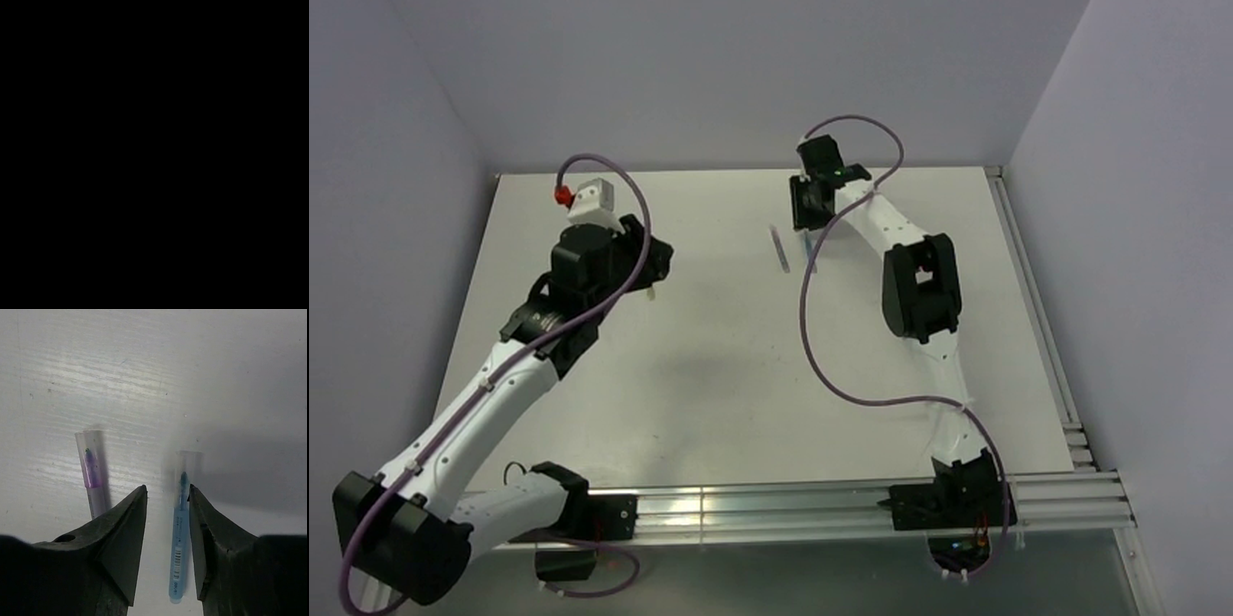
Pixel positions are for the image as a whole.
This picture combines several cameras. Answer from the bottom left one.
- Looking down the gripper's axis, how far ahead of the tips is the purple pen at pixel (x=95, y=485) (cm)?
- 1.6cm
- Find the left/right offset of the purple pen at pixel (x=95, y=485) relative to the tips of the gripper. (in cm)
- Left: 5.0cm
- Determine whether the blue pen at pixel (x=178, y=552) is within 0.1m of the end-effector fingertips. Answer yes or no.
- Yes
